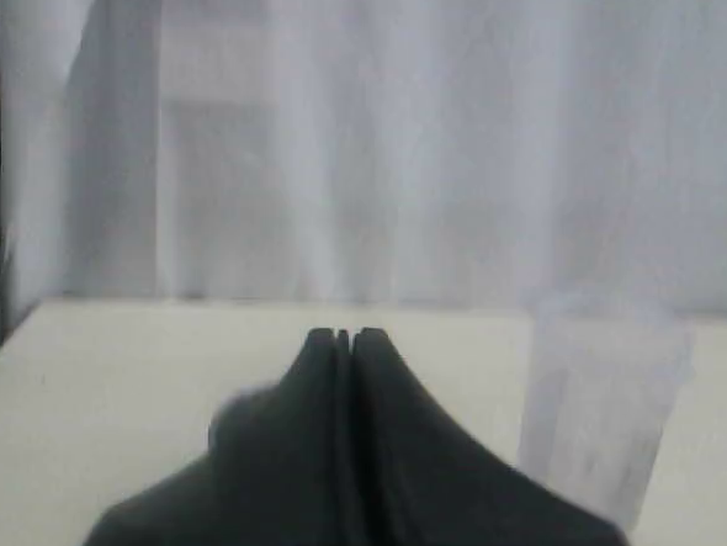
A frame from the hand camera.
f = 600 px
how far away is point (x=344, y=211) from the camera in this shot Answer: 0.679 m
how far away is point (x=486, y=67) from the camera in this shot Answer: 0.635 m
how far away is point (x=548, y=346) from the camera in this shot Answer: 0.673 m
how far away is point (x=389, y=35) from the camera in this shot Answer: 0.611 m
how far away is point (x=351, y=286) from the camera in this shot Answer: 0.718 m
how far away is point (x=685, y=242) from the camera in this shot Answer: 0.738 m
